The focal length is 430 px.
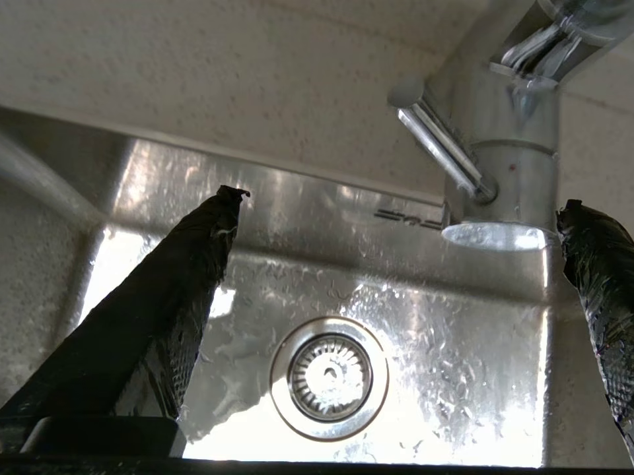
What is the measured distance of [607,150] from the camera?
0.262m

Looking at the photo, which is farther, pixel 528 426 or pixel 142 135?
pixel 528 426

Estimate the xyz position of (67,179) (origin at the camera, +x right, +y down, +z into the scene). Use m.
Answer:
(-0.160, -0.038, 0.291)

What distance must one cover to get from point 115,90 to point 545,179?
0.202 meters

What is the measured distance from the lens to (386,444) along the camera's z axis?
41.9cm

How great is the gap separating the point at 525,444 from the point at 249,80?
0.450 m

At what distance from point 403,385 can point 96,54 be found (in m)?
0.375

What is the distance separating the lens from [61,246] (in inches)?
13.71

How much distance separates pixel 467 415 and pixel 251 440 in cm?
22.1

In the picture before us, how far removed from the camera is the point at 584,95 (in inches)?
10.14

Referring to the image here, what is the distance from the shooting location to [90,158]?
26.0cm

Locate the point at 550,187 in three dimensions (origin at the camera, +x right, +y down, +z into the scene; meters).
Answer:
(0.091, -0.020, 0.160)

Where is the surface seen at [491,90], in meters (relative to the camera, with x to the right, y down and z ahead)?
(0.066, -0.056, 0.160)

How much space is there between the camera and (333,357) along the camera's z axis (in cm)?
42.4

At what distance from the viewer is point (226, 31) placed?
0.234 m

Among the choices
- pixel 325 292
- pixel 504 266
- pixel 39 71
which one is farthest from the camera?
pixel 325 292

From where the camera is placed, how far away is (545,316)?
45.9 cm

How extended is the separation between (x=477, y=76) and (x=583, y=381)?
37.2 centimetres

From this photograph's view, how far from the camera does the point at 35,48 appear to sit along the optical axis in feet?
0.704

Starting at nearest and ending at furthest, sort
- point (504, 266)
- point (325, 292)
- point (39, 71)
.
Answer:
point (39, 71) → point (504, 266) → point (325, 292)

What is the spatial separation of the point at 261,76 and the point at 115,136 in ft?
0.265

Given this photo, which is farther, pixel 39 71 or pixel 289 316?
pixel 289 316

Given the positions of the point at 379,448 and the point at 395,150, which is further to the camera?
the point at 379,448
